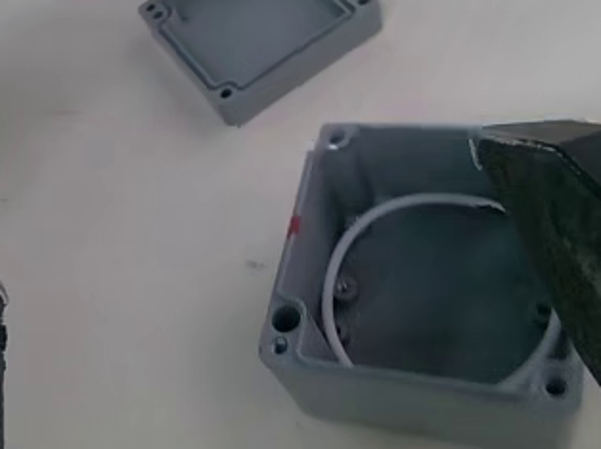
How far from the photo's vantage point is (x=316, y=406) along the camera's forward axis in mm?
203

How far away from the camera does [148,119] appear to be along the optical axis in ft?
0.922

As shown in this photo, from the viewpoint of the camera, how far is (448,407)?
180 mm

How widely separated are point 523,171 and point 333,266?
11.9cm

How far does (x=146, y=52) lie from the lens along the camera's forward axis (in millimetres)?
299

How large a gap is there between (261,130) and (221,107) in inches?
0.67

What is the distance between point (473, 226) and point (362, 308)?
0.131 ft

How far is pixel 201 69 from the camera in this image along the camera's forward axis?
28.3 cm

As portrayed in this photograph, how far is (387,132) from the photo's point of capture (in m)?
0.203

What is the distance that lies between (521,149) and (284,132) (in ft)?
0.611

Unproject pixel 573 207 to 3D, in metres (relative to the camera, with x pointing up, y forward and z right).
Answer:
(0.002, 0.083, 0.028)

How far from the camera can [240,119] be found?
10.86 inches

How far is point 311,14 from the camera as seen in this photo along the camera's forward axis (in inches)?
11.86

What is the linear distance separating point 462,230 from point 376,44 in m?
0.101

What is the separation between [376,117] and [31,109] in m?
0.136

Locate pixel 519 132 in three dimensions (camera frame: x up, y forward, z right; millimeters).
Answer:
(11, 96, 26)

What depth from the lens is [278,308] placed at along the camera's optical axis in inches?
7.28

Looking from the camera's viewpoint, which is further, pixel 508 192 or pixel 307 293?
pixel 307 293

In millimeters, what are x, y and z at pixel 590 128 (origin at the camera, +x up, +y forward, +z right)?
(11, 88, 31)
